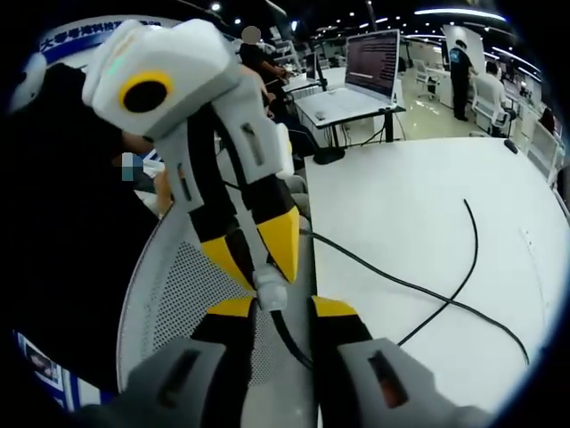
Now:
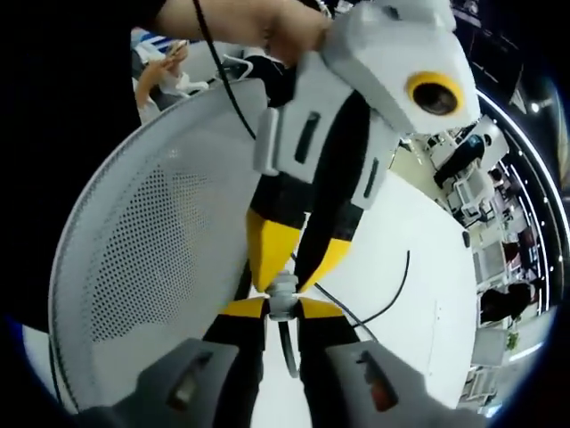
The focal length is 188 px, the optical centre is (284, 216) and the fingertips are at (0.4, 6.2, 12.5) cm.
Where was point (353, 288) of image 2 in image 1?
[425, 269]
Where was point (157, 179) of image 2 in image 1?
[186, 250]
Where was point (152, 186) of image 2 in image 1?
[184, 258]
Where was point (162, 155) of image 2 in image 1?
[182, 234]
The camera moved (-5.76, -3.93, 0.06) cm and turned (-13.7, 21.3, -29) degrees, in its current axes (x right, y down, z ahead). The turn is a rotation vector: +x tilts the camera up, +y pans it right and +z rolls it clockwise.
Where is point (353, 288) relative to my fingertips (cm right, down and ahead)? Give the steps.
In image 1: (425, 269)
Lens distortion: too large to triangulate
Depth by eye ≈ 34.3 cm
Right of the camera ≈ 13.8 cm
Down from the camera ≈ 14.6 cm
From the fingertips = (right, down, depth) − fingertips = (13.8, 14.6, 34.3) − (0.4, 6.2, 12.5) = (13.4, 8.4, 21.8) cm
Between the fingers? no
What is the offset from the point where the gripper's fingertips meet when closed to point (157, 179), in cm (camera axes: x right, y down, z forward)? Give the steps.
In image 1: (186, 250)
Lens distortion: large, but it mostly cancels out here
With the camera's turn undone = (186, 250) rotated by (13.7, -21.3, 29) degrees = (75, 117)
Disparity in x = 75 − 157 = -82 px
Pixels from centre = 75 − 284 = -209 px
Depth = (focal length × move right − pixels from centre × move ahead) ÷ disparity = (188 × (-5.76) − (-209) × 0.06) ÷ (-82) = (-1082.88 − (-12.54)) ÷ (-82) = -1070.34 ÷ (-82) = 13.1 cm
Right of the camera ≈ -10.8 cm
Down from the camera ≈ -3.1 cm
From the fingertips = (right, down, depth) − fingertips = (-10.8, -3.1, 13.1) − (0.4, 6.2, 12.5) = (-11.2, -9.3, 0.6) cm
Between the fingers? no
